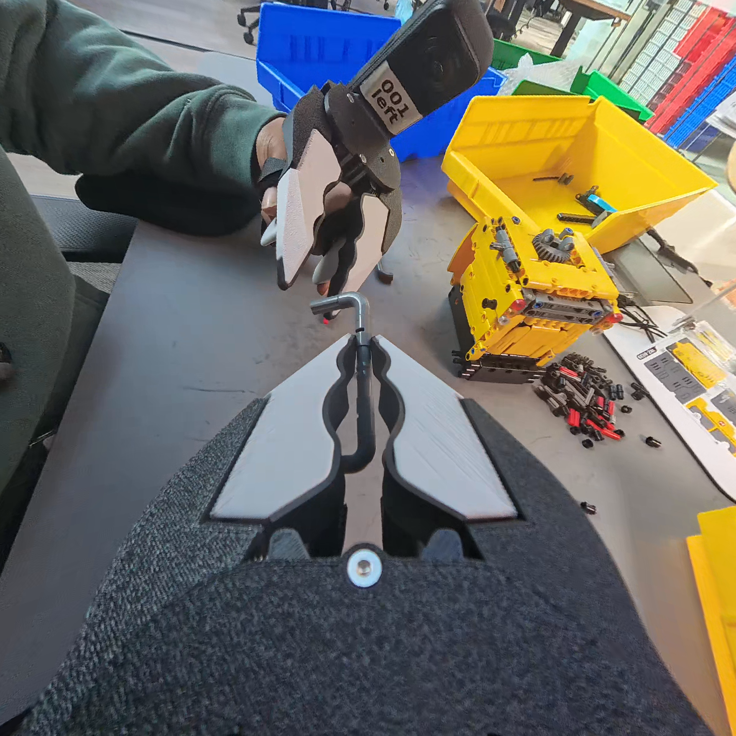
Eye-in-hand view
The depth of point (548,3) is 237 centimetres.
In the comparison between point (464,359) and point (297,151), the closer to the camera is point (297,151).
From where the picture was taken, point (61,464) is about 18 centimetres away.
